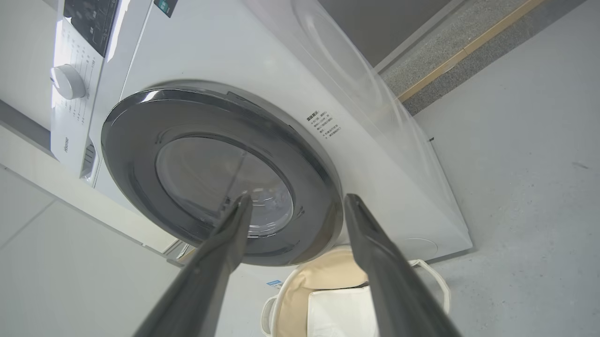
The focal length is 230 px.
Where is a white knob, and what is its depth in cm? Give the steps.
Position in the image: (66, 82)
Edges: (63, 64), (73, 98)
Size in the image = sqrt((73 - 63)^2 + (98 - 64)^2) = 35 px
True size ≈ 5.4 cm
Distance from the camera = focal length * true size / size in the image = 230 * 5.4 / 35 = 35.5 cm
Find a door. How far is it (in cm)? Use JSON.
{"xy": [318, 187], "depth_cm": 37.2}
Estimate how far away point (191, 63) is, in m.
0.319
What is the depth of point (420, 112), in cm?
94.2
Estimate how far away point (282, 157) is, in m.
0.354
